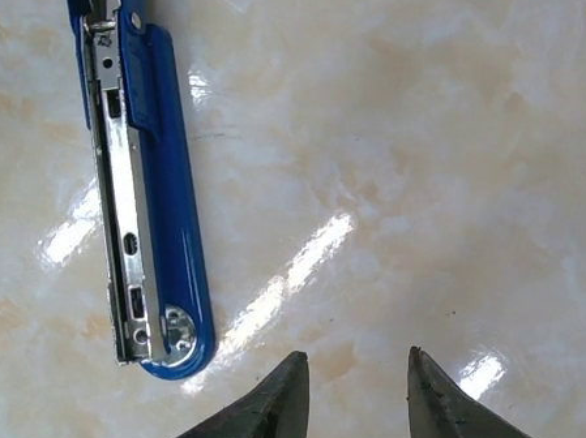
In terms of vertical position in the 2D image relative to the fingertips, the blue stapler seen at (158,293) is further up.
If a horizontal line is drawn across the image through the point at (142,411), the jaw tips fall above it.
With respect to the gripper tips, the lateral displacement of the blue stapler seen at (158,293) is 83mm to the left.
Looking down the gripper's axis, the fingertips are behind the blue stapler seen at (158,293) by 54mm.
